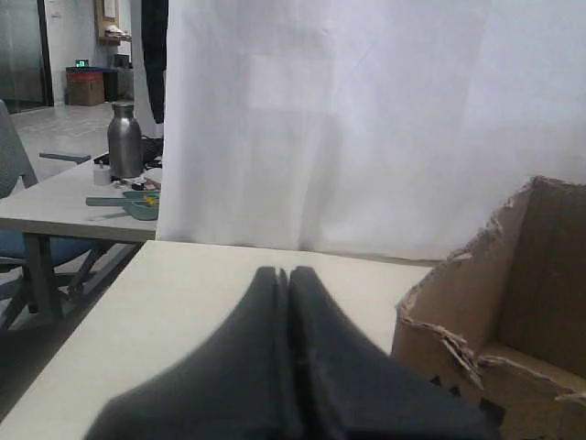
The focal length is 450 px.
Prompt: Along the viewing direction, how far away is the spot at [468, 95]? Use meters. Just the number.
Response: 0.650

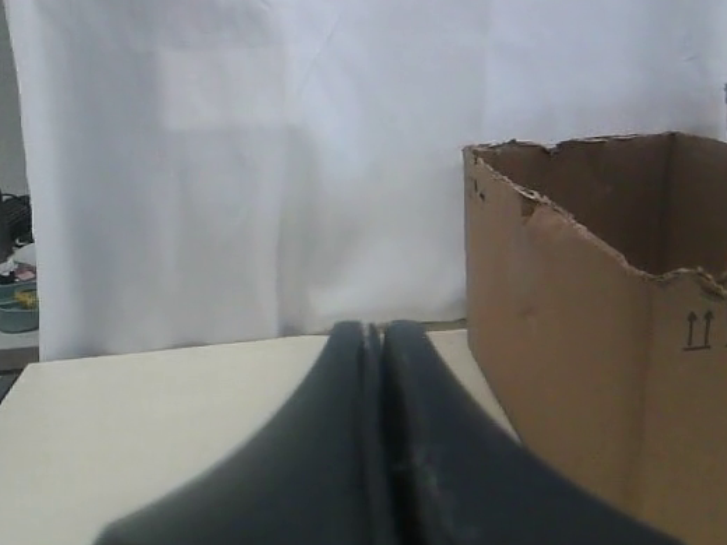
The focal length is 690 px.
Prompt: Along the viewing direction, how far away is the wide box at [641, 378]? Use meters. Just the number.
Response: 0.344

